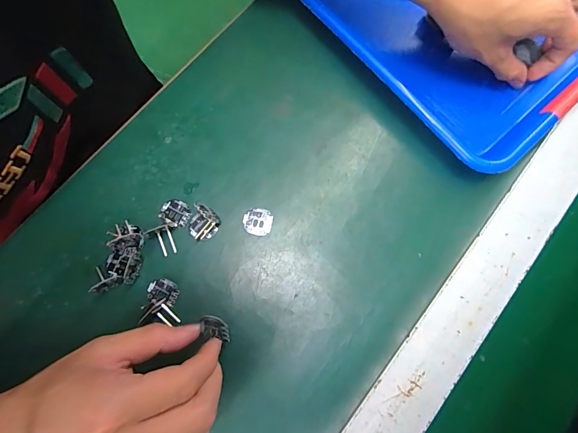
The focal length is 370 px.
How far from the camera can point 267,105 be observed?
337 millimetres

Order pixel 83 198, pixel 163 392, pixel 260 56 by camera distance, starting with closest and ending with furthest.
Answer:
pixel 163 392 < pixel 83 198 < pixel 260 56

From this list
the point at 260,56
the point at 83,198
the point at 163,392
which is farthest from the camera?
the point at 260,56

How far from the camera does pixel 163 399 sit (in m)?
0.199

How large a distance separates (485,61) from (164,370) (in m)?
0.332

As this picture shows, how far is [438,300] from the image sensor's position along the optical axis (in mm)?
302

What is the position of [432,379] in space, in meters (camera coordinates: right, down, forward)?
(0.113, 0.128, 0.288)

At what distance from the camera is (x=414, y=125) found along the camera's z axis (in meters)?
0.335

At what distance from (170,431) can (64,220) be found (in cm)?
19.5

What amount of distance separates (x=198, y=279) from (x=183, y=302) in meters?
0.020

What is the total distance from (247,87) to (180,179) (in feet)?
0.349

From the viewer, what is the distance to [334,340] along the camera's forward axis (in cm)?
28.9

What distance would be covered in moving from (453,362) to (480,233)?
0.111 metres

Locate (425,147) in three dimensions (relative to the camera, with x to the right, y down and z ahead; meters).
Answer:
(0.124, -0.062, 0.332)

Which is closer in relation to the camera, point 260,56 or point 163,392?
point 163,392

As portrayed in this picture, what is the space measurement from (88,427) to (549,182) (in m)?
0.390

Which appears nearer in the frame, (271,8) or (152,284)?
(152,284)

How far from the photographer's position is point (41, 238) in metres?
0.299

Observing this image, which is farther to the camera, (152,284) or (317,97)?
(317,97)

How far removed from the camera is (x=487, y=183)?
1.060 feet

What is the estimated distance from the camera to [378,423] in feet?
0.916

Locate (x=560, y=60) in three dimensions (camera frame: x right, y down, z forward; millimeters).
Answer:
(227, -130, 307)

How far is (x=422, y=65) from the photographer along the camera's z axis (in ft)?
1.154
